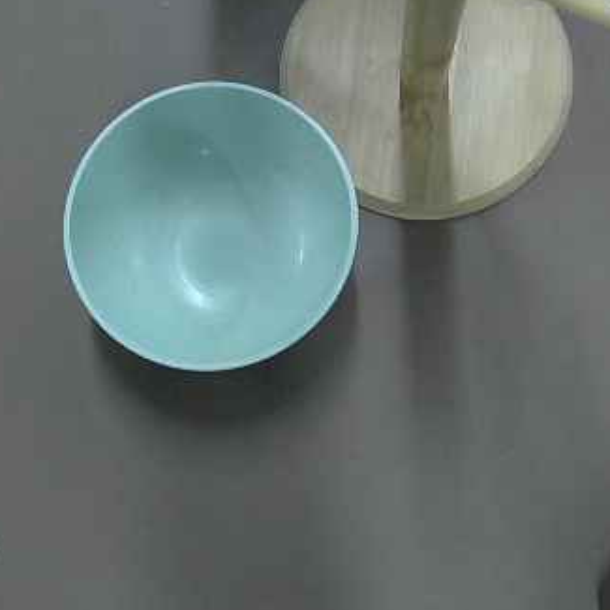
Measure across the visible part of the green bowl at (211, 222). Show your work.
Real span ≈ 13.5 cm
Edges: (64, 227), (357, 227)
Span in the image = 357 - 64 = 293 px
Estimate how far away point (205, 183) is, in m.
0.446
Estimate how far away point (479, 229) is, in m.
0.448
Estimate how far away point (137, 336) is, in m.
0.400
